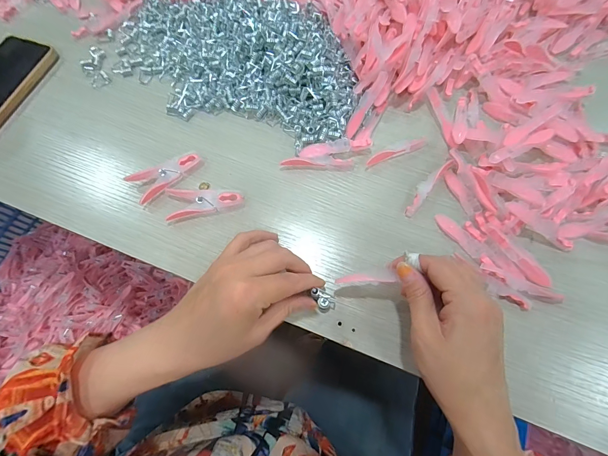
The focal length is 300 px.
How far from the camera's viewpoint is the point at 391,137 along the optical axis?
0.349 meters

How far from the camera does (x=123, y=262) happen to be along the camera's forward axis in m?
0.724

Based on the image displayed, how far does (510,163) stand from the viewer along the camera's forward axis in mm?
313

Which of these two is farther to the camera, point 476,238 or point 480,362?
point 476,238

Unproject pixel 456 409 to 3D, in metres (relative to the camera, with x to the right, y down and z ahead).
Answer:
(0.102, 0.121, 0.202)

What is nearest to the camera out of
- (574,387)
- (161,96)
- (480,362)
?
(480,362)

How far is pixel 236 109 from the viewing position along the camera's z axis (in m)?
0.359

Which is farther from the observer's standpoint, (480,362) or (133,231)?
(133,231)

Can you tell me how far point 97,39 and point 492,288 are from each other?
55.7cm

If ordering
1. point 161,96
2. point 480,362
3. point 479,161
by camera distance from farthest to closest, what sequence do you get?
point 161,96
point 479,161
point 480,362

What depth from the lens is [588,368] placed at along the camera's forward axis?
26.7 centimetres

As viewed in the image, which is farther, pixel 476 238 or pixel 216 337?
pixel 476 238

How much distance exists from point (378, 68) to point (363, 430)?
0.449 m

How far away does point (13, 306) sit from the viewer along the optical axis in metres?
0.684

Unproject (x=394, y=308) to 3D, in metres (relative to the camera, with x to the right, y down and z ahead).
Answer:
(0.084, 0.075, 0.280)

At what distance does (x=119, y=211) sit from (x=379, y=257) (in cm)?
27.4

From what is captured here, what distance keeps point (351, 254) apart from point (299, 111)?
17.4cm

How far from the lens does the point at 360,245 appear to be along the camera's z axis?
0.306 meters

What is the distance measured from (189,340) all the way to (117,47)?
0.396 metres

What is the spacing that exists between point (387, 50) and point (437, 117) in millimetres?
94

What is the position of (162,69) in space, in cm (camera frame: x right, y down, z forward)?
(-17.7, -20.0, 38.1)

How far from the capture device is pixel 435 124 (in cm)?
35.4

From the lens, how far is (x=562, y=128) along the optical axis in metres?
0.325
